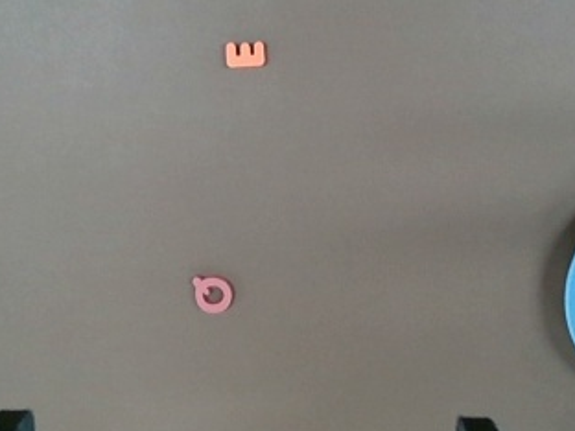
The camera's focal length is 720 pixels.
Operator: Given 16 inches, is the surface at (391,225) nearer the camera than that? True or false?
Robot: false
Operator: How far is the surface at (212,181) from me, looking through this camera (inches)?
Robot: around 24.5 inches
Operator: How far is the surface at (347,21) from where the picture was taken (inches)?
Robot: around 23.4 inches
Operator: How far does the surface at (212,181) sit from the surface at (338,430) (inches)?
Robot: around 10.2 inches
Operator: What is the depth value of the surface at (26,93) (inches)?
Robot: around 24.0 inches
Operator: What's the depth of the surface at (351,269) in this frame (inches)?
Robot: around 25.2 inches
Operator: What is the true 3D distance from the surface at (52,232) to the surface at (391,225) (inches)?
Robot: around 11.8 inches
